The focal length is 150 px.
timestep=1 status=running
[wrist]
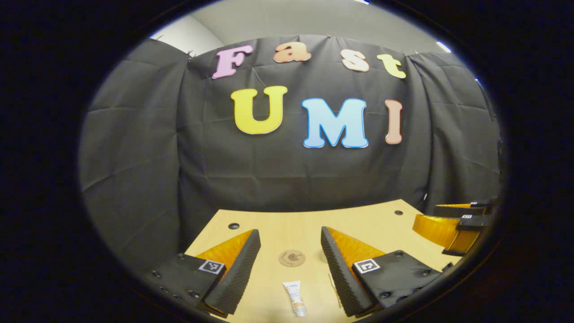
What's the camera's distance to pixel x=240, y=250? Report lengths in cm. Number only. 9.1
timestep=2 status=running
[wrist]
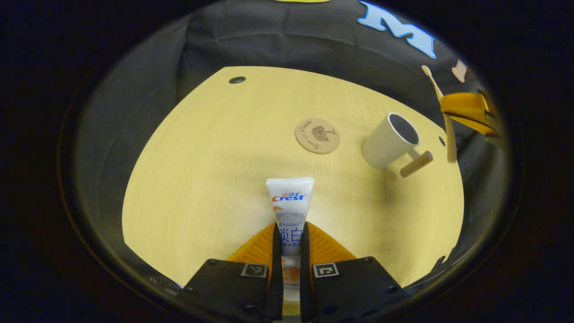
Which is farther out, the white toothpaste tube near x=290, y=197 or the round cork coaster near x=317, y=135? round cork coaster
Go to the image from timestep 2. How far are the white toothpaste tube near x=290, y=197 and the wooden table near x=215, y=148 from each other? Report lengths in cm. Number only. 19.9
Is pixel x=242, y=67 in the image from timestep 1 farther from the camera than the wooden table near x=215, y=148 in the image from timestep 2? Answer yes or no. Yes
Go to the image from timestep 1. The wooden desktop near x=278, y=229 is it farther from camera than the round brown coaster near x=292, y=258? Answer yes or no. Yes
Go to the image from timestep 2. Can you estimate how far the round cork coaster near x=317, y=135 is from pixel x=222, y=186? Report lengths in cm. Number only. 20.4
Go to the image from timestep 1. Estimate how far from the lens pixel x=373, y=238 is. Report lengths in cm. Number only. 40.5
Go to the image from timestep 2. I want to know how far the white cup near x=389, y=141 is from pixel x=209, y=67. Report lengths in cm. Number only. 81.9
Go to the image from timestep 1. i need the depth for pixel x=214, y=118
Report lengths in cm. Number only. 71.7
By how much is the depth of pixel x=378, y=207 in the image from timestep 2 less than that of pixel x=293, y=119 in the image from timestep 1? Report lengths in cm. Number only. 50.1
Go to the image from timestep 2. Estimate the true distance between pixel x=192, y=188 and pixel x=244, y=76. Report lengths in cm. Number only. 39.7
